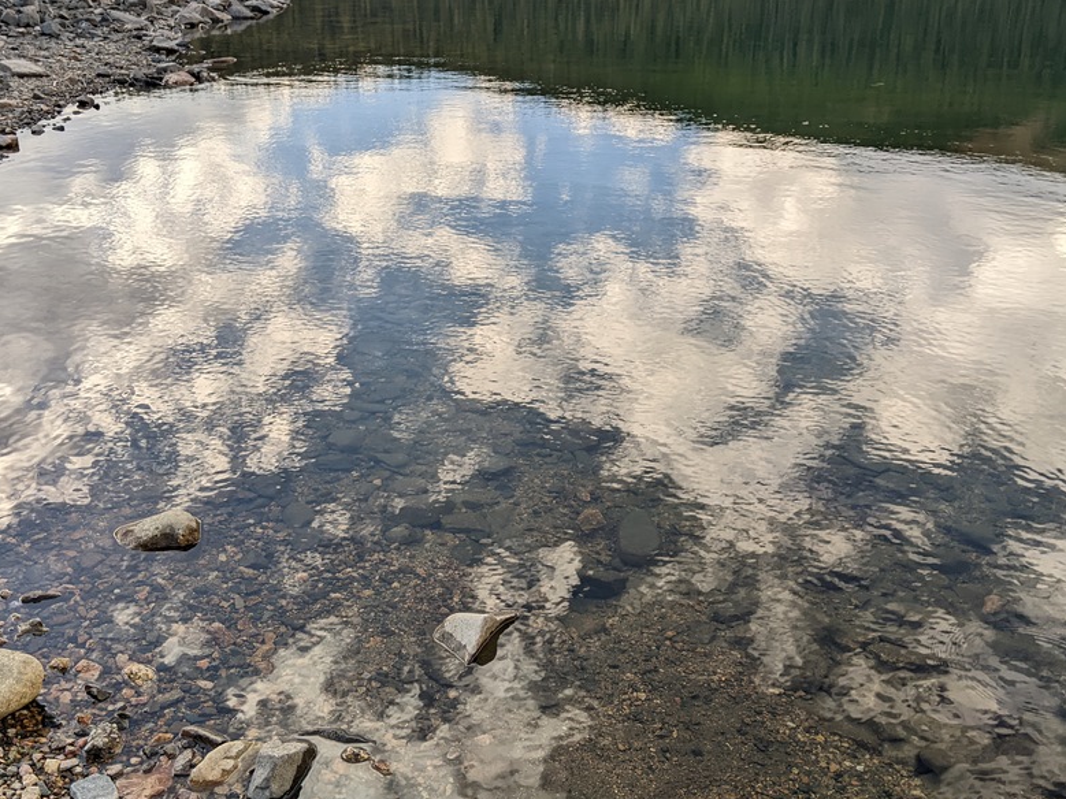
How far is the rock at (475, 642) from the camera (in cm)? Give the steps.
Endpoints: (435, 628), (509, 628)
Actual size ≈ 16.6 cm
Size in the image = 509 - 435 = 74 px
Focal length ≈ 1090 px
Depth = focal length · actual size / size in the image = 1090 · 16.6 / 74 = 244.5 cm
